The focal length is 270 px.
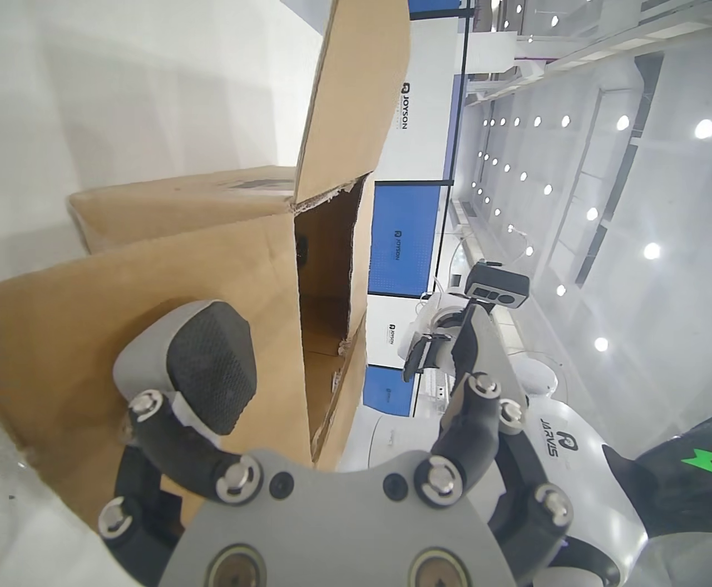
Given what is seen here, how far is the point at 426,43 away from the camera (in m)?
2.193

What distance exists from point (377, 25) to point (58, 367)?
19.3cm

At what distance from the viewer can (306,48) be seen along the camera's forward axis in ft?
1.521

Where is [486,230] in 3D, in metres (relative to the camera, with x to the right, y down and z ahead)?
(3.879, -1.807, 6.951)

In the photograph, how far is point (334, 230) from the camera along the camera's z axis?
16.90 inches

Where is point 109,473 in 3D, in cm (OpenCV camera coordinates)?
(-8.4, 6.4, 8.9)

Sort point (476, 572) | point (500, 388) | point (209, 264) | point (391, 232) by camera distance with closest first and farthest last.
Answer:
point (476, 572)
point (500, 388)
point (209, 264)
point (391, 232)

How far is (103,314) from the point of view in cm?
7.7

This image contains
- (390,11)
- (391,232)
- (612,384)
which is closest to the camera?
(390,11)

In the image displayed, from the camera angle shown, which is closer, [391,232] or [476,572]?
[476,572]

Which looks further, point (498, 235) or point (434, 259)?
point (498, 235)

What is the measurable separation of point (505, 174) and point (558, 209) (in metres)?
2.037

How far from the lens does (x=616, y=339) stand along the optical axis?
3997 millimetres

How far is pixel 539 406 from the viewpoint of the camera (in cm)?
48.8

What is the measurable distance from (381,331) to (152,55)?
13.012 ft

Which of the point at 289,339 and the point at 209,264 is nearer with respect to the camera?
the point at 209,264

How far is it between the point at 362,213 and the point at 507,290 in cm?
19.6

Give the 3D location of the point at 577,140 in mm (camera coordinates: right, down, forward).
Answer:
(4376, -2916, 4558)

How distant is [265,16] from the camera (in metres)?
0.330

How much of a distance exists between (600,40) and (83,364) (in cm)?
658.3

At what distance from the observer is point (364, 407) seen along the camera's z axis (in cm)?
64.7

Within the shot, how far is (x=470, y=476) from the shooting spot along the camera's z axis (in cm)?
6.0

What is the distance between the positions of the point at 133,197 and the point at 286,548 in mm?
180
